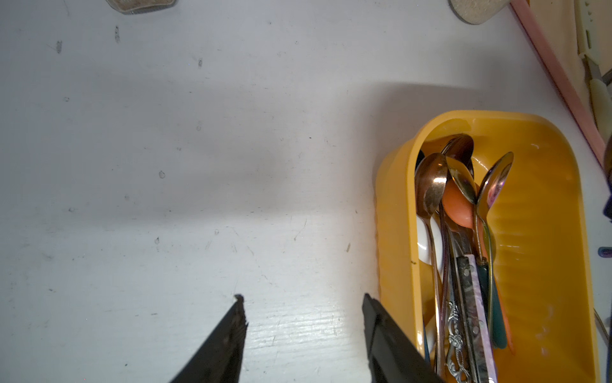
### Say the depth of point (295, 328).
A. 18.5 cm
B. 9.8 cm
A.

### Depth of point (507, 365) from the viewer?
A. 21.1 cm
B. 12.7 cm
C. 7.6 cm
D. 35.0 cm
A.

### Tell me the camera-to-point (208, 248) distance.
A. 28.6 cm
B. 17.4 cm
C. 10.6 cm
B.

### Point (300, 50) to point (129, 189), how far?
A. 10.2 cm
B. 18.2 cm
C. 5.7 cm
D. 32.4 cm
B.

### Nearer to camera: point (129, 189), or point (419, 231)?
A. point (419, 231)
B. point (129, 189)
B.

